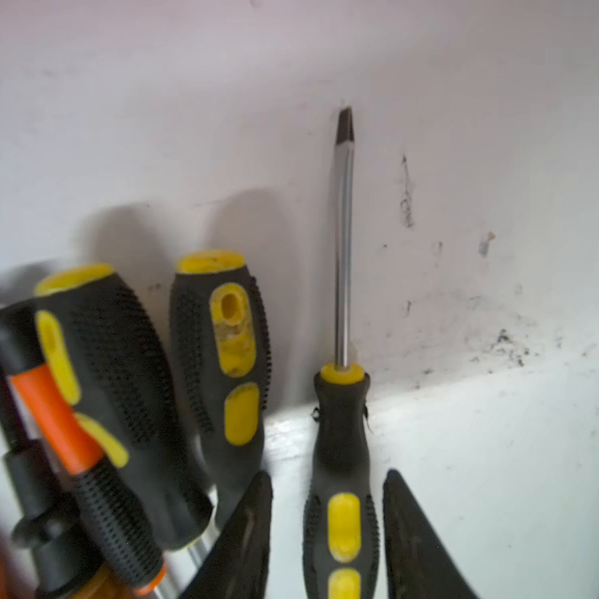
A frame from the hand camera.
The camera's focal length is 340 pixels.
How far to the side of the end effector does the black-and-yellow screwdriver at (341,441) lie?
right: 0.2 inches
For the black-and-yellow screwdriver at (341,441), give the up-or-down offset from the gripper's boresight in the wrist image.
up: 0.5 inches
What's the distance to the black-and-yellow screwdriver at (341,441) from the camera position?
about 3.7 inches
